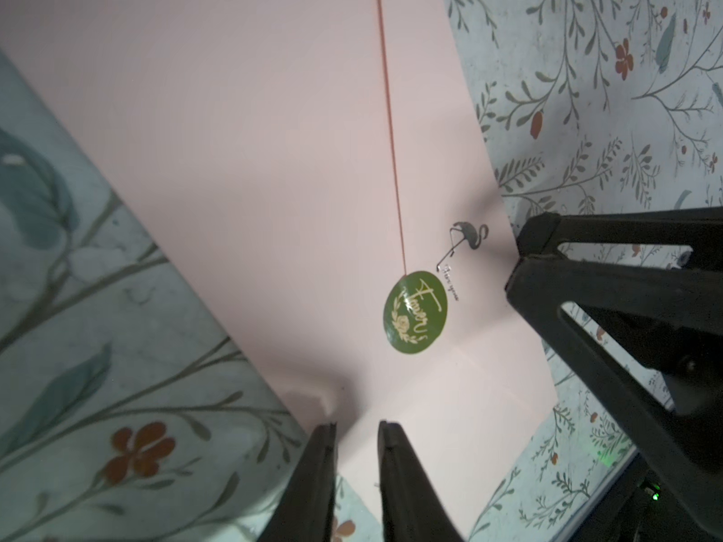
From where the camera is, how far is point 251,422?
0.085m

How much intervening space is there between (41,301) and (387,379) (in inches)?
3.49

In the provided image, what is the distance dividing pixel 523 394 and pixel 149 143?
0.569ft

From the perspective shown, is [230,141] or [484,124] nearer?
[230,141]

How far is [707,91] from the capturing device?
0.206 m

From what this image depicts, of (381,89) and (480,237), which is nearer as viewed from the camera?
(381,89)

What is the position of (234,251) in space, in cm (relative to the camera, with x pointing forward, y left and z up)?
(7.6, 3.1, 0.5)

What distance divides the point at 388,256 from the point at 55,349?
3.21 inches

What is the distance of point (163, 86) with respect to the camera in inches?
2.54

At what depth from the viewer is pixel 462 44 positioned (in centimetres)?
9.9

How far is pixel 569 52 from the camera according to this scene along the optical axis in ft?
0.419

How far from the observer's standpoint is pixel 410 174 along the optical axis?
9.6 cm

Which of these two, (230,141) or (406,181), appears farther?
(406,181)

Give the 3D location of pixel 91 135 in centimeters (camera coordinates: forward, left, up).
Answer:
(6.1, 5.4, 2.5)

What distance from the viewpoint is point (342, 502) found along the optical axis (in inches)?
4.02

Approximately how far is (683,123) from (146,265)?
0.302 metres

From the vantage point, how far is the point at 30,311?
61 millimetres

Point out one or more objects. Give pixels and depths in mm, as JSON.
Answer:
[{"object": "small silver flamingo", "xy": [467, 238], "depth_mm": 113}]
